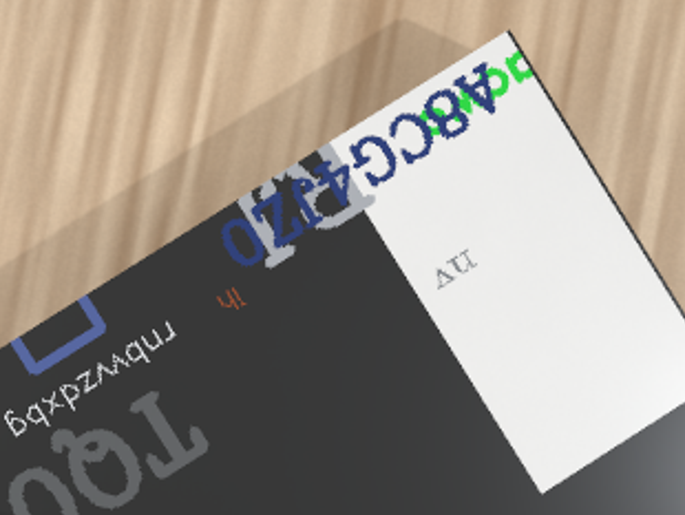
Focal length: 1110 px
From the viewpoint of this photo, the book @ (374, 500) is 189 mm away.
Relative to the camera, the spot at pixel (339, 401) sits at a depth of 188 mm.
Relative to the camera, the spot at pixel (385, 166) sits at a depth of 189 mm.
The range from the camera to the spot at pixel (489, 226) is 191 mm.
